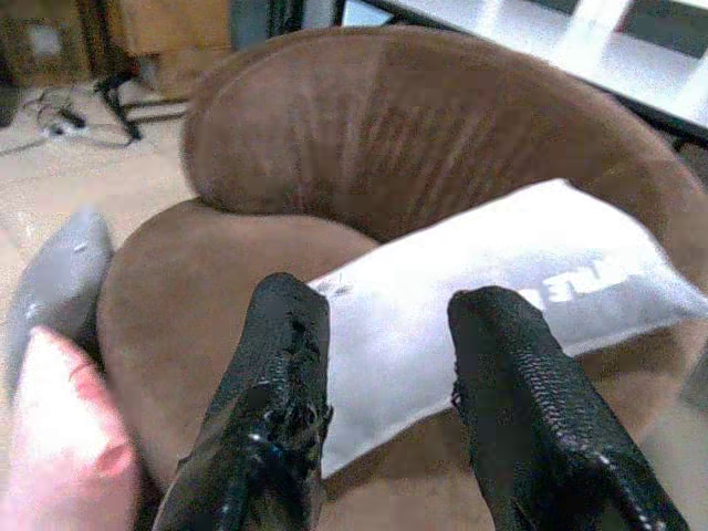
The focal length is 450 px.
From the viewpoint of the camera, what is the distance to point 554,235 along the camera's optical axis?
45.8 cm

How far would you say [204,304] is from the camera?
639mm

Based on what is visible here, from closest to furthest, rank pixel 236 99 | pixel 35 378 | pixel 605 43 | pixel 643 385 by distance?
1. pixel 643 385
2. pixel 35 378
3. pixel 236 99
4. pixel 605 43

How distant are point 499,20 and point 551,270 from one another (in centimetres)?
82.2

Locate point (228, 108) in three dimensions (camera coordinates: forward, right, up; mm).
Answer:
(759, -215, 259)

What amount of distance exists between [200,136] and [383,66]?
33.9 cm

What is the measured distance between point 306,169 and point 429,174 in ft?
0.757

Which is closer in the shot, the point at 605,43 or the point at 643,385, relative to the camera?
the point at 643,385

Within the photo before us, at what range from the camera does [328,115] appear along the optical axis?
31.63 inches

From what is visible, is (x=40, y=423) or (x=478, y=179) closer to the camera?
(x=40, y=423)

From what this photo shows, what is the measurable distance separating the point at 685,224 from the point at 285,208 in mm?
634

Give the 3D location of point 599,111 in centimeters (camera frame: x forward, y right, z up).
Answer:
(66.0, 35.7, 22.2)

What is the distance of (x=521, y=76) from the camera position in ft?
2.356

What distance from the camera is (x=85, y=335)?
0.702 metres

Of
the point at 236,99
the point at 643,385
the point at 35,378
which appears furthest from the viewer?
the point at 236,99

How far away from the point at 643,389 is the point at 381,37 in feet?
2.238

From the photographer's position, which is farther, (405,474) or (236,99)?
(236,99)

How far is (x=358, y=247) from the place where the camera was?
0.846 meters

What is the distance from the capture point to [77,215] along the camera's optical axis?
0.820 m

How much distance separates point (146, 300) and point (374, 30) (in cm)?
60.7

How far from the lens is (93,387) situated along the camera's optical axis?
0.605 meters

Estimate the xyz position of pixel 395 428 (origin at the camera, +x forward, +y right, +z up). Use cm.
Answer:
(44.1, 3.9, -16.3)

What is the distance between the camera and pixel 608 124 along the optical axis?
0.641 m
